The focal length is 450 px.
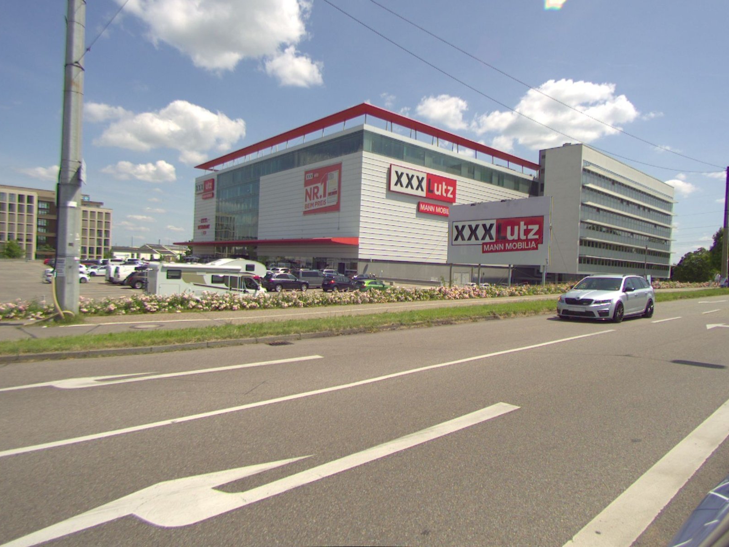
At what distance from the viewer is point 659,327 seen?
481 inches

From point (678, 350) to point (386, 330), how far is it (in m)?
5.91

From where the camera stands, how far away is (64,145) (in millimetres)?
10731

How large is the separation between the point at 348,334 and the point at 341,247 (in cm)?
6709

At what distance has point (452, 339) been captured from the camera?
31.7 ft

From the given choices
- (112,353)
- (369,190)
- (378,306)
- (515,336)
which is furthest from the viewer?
(369,190)

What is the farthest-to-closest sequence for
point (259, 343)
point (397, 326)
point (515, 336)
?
point (397, 326), point (515, 336), point (259, 343)

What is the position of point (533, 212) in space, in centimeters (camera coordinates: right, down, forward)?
(1080, -377, 2891)

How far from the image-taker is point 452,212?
33819 mm

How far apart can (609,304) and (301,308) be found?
9.43 metres

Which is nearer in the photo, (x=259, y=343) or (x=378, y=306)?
(x=259, y=343)

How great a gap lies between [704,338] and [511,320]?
472 centimetres

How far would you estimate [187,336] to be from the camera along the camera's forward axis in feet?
29.0

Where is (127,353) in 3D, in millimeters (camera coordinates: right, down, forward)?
(-4254, 1384, 8091)

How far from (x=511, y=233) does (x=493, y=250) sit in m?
1.75

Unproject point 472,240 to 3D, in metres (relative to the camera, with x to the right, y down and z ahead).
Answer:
(7.77, -2.25, 32.44)

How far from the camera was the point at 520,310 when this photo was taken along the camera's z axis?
50.8 ft

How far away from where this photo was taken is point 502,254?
100 ft

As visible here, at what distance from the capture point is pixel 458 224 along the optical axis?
33453 millimetres

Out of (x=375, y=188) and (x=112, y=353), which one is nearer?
(x=112, y=353)

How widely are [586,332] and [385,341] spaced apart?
505 cm

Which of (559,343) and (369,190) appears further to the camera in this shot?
(369,190)

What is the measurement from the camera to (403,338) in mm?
9948
